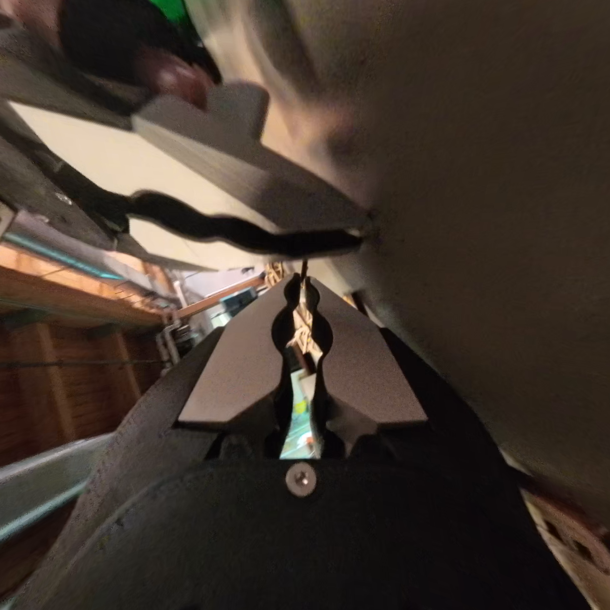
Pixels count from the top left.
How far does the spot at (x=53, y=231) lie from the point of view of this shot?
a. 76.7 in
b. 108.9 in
b

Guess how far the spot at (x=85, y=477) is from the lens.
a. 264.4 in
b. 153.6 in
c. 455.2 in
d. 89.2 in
d

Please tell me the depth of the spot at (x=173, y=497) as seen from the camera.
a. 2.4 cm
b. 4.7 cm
b

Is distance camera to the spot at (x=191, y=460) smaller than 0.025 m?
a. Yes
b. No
b

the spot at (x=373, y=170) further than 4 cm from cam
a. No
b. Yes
b

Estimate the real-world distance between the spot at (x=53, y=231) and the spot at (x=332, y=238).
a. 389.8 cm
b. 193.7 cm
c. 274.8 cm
a

